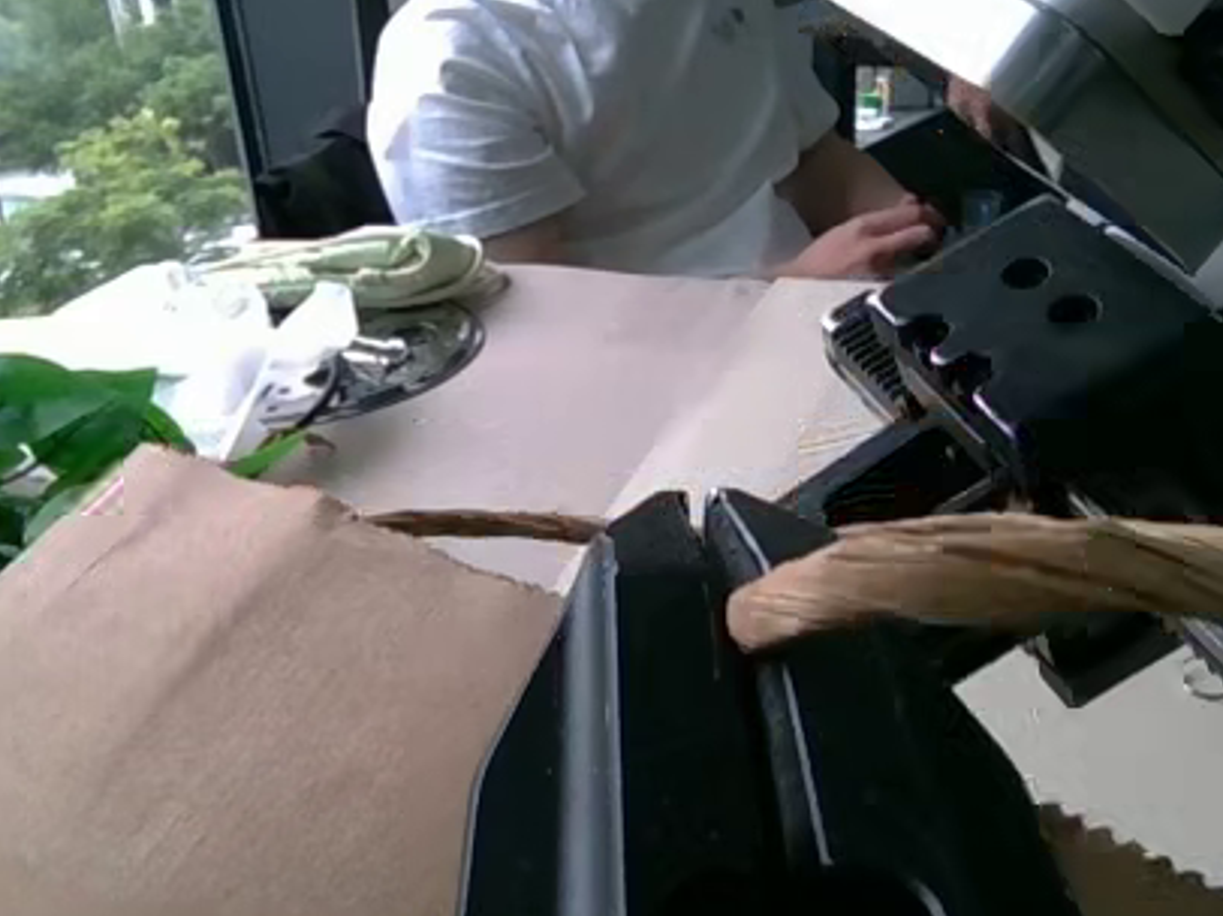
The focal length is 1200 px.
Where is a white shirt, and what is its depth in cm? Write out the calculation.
Position in the image: (609, 82)
Opposite edges: (383, 34), (827, 132)
Size in the image = sqrt((827 - 383)**2 + (132 - 34)**2) = 455 px
Physical size ~ 36.7 cm
Depth = focal length * physical size / size in the image = 1200 * 36.7 / 455 = 96.8 cm
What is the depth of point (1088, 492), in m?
0.131
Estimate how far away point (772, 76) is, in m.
0.968
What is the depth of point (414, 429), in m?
0.583
